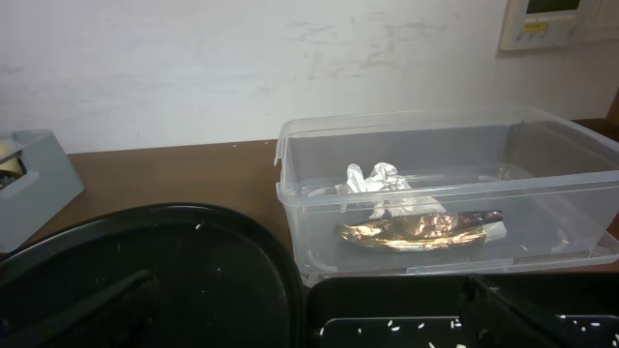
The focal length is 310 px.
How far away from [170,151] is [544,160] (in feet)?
2.007

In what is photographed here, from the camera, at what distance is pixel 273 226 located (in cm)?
39.4

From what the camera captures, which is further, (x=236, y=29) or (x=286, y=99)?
(x=286, y=99)

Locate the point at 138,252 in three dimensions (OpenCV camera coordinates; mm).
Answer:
(-196, 93, 364)

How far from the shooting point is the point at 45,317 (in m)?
0.297

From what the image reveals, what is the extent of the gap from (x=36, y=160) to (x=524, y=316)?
1.843 feet

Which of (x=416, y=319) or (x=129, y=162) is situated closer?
(x=416, y=319)

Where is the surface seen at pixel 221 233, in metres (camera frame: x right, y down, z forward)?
(-0.105, 0.074, 0.383)

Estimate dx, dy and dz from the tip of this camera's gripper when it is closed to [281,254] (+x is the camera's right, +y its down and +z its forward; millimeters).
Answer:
(-26, 50, 231)

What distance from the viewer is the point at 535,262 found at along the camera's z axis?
11.65 inches

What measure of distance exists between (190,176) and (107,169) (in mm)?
178

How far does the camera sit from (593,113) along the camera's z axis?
606 millimetres

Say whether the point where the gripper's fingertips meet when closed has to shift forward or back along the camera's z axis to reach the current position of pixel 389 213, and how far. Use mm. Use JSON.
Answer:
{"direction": "forward", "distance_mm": 177}

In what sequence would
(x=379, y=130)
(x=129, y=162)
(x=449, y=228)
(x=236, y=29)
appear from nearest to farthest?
(x=449, y=228)
(x=379, y=130)
(x=236, y=29)
(x=129, y=162)

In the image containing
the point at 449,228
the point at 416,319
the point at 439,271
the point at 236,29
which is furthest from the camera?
the point at 236,29

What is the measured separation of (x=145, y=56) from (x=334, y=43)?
335mm

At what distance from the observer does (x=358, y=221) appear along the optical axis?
26.9 centimetres

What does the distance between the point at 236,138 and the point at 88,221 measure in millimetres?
305

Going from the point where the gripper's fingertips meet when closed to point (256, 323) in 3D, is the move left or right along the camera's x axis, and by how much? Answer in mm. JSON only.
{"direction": "left", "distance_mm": 44}

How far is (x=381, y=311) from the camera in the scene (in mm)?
269

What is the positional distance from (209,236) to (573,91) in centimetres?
69.0

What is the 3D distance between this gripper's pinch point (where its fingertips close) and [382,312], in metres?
0.205

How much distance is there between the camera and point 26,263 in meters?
0.354

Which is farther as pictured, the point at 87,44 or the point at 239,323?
the point at 87,44

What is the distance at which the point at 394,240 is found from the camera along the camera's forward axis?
322 millimetres

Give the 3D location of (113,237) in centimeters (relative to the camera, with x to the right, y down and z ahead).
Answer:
(-24.3, 8.1, 39.2)

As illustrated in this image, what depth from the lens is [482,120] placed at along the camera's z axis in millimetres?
412
